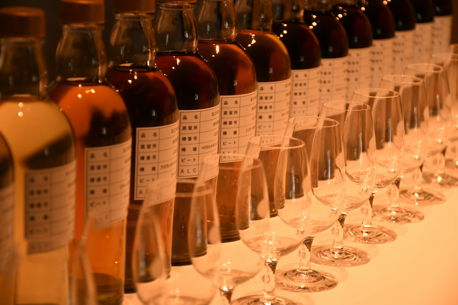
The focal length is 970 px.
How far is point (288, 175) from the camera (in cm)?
82.8
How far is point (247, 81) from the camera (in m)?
0.967
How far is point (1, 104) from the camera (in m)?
0.725
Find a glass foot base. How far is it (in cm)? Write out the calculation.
Location: (304, 280)
Edges: (275, 279), (338, 282)
Size in pixels = sqrt((338 - 275)**2 + (282 - 279)**2) = 63 px
Physical size ~ 5.8 cm
Distance from the camera = focal length * physical size / size in pixels = 970 * 5.8 / 63 = 89.3 cm
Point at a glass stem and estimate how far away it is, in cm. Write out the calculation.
Location: (339, 235)
Edges: (336, 254), (342, 213)
Size in pixels = sqrt((342 - 336)**2 + (254 - 213)**2) = 41 px
Physical size ~ 4.2 cm
Distance from the camera = focal length * physical size / size in pixels = 970 * 4.2 / 41 = 99.4 cm
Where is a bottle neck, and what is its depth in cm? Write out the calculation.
Location: (81, 53)
Edges: (79, 79), (83, 25)
Size in pixels = sqrt((83 - 79)**2 + (79 - 25)**2) = 54 px
Physical size ~ 4.4 cm
Distance from the camera = focal length * physical size / size in pixels = 970 * 4.4 / 54 = 79.0 cm
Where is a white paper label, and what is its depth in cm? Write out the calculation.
Location: (49, 207)
Edges: (44, 251), (55, 167)
Size in pixels = sqrt((55 - 44)**2 + (251 - 167)**2) = 85 px
Physical size ~ 6.4 cm
Distance from the camera = focal length * physical size / size in pixels = 970 * 6.4 / 85 = 73.0 cm
